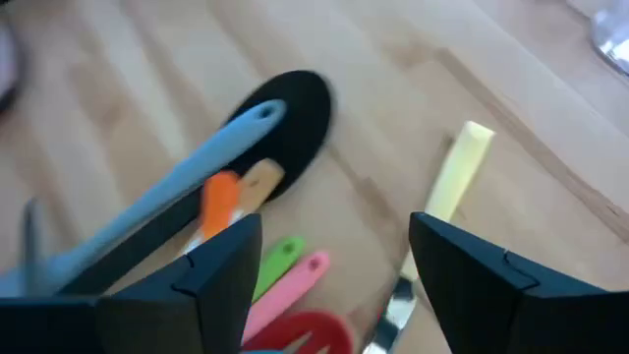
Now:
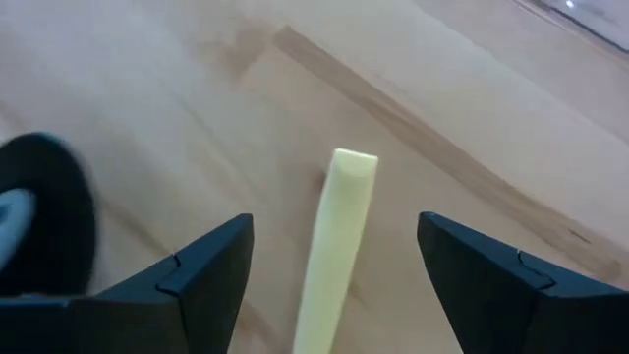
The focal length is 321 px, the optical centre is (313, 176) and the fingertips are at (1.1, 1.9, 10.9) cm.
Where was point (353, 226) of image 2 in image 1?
[467, 169]
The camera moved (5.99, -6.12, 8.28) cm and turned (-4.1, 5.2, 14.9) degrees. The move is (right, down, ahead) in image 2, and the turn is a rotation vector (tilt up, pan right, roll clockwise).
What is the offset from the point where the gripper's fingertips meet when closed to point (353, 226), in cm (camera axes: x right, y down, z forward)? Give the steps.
Match in image 1: (467, 169)
Lens distortion: small
With the camera's turn undone = (467, 169) rotated by (4.1, -5.2, -14.9) degrees = (424, 112)
Disparity in y = 112 − 226 = -114 px
Pixels from centre = 112 − 176 = -64 px
Depth = (focal length × move down − pixels from centre × move ahead) ÷ disparity = (321 × (-6.12) − (-64) × 8.28) ÷ (-114) = (-1964.52 − (-529.92)) ÷ (-114) = -1434.6 ÷ (-114) = 12.6 cm
Right of the camera = (x − centre x) × depth ÷ focal length = (353 − 313) × 12.6 ÷ 321 = 1.6 cm
Down from the camera = (y − centre y) × depth ÷ focal length = (226 − 176) × 12.6 ÷ 321 = 2.0 cm
Offset = (right, down, depth) − fingertips = (1.6, 2.0, 12.6) − (1.1, 1.9, 10.9) = (0.5, 0.1, 1.7) cm
If I closed now, would that point be between the fingertips? maybe
